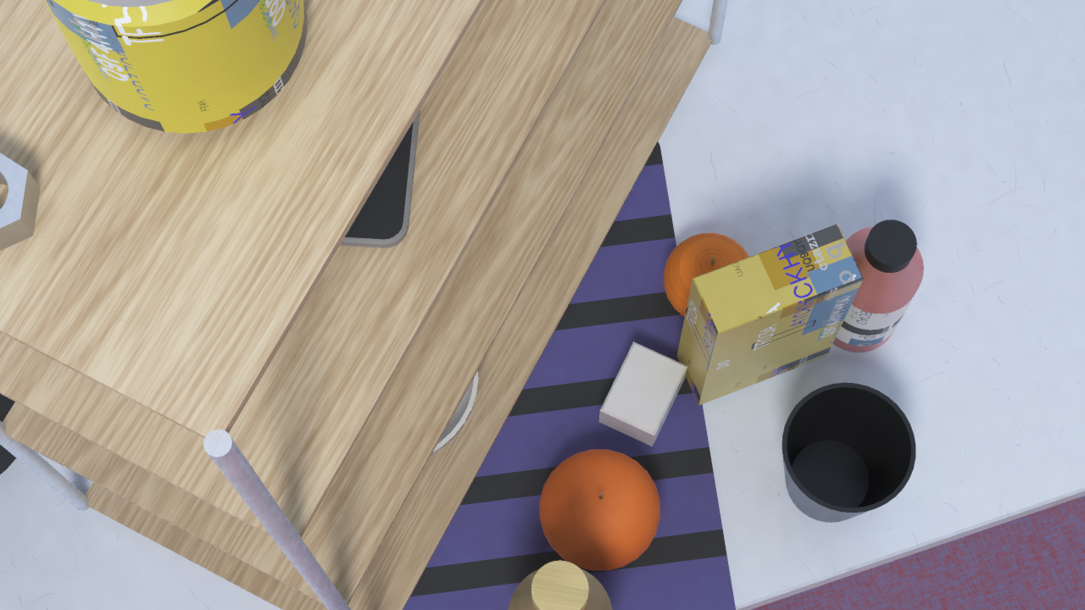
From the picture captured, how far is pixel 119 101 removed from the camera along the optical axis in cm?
65.1

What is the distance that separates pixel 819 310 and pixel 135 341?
56.0 cm

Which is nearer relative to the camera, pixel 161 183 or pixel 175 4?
pixel 175 4

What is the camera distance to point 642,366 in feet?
3.93

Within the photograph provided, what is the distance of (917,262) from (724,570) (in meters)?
0.23

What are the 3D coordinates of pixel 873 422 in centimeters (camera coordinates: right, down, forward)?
(21.1, 7.5, 116.2)

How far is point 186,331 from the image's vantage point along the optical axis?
64.6 centimetres

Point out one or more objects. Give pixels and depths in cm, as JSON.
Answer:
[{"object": "box", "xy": [767, 313], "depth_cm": 107.3}, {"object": "bottle", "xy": [881, 284], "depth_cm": 112.8}]

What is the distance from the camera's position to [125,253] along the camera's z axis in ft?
2.15

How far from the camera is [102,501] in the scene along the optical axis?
1.20 meters

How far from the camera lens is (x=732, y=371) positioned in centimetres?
116.9

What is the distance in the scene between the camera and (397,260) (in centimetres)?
85.3

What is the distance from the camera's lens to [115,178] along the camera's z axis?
0.67 metres

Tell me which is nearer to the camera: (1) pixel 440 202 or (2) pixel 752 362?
(1) pixel 440 202

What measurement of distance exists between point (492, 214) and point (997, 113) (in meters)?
0.42

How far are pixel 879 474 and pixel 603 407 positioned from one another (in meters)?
0.18

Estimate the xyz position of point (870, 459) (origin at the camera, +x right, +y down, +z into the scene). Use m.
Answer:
(0.215, 0.101, 1.194)

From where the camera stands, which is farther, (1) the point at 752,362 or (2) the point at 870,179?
(2) the point at 870,179
